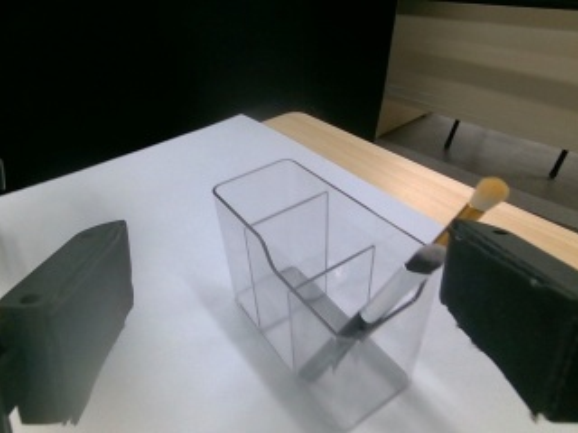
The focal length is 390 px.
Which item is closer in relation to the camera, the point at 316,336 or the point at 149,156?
the point at 316,336

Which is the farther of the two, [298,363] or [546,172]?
[546,172]

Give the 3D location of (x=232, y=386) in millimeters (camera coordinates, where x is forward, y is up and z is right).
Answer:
(241, -107, -36)

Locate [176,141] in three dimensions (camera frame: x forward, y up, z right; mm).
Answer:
(534, 105, -158)

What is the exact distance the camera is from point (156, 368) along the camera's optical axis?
0.25m

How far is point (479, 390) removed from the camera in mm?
236

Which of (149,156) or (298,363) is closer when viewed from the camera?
(298,363)

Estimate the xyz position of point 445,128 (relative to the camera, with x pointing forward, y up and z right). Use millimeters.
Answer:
(1960, 421, 744)

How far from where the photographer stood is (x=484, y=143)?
183.4cm

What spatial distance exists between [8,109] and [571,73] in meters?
1.35

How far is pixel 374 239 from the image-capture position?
0.22m

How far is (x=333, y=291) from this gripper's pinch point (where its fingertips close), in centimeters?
11.5

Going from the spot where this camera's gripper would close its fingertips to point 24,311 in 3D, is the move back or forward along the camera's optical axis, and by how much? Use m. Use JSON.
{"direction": "back", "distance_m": 0.055}

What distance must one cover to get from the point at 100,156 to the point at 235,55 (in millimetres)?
387

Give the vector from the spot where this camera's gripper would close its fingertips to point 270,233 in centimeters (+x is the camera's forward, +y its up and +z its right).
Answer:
(11.8, -0.2, -1.0)

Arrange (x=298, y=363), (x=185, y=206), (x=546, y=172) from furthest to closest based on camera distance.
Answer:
(x=546, y=172)
(x=185, y=206)
(x=298, y=363)

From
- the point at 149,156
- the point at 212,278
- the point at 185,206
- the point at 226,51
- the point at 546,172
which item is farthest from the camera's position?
the point at 546,172

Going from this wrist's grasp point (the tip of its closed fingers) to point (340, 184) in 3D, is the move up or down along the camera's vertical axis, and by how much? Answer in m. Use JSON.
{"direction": "up", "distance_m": 0.042}

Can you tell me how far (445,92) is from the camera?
1.42 m

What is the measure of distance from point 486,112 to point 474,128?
0.65m

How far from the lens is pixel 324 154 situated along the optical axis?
514 millimetres

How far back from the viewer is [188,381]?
0.24 meters

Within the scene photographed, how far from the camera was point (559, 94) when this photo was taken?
116.7 centimetres

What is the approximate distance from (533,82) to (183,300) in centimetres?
127.8

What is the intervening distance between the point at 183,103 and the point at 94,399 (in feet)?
2.46

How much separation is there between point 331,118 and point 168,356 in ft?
3.56

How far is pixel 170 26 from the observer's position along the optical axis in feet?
2.56
